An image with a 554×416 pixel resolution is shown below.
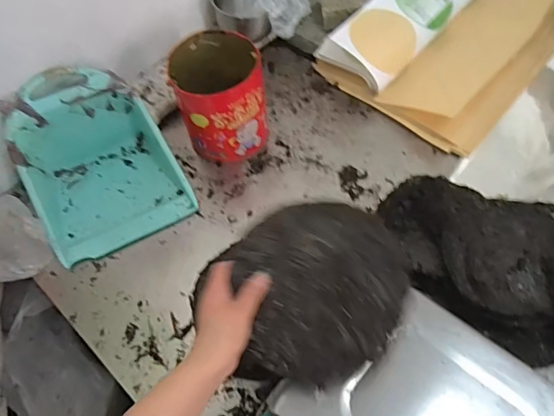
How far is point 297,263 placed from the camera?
0.498 metres

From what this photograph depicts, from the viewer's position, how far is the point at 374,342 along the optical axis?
18.13 inches

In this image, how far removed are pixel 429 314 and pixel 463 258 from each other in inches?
6.93

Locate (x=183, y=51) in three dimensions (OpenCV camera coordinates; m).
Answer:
(-0.161, -0.271, 0.787)

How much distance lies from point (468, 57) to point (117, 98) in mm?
706

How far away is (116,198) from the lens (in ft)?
2.770

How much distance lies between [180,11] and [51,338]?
0.661m

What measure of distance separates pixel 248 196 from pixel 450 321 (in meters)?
0.433

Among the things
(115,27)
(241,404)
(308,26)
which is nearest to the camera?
(241,404)

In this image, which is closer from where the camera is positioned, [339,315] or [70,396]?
[339,315]

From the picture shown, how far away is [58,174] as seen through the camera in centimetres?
86.0

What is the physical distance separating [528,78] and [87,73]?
86.2cm

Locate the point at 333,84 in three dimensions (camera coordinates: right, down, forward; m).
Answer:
(0.123, -0.265, 0.953)

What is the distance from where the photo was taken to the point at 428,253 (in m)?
0.697

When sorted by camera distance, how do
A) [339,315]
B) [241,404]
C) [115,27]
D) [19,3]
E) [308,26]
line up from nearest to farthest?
[339,315] < [241,404] < [19,3] < [115,27] < [308,26]

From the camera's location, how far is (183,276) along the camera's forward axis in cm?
76.1

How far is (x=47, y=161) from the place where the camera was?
32.82 inches

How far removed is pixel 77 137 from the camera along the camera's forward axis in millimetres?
844

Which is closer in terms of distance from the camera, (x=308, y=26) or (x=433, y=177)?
(x=433, y=177)

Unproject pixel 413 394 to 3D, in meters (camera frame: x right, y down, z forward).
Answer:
(0.160, 0.217, 0.499)

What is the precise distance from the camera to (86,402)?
0.662 m

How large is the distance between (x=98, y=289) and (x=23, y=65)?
403 mm
